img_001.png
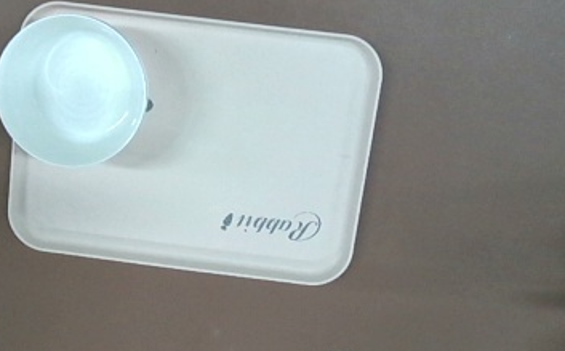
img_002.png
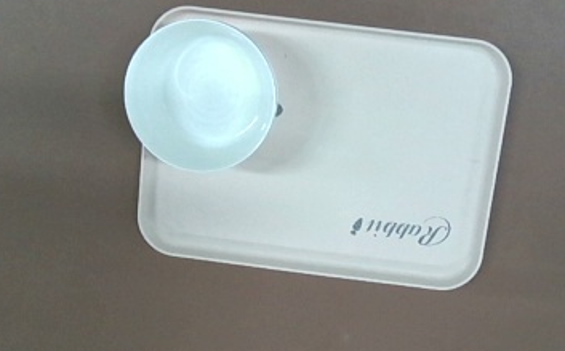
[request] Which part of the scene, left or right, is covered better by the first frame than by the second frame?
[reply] Right.
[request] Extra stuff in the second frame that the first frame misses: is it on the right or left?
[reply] Left.
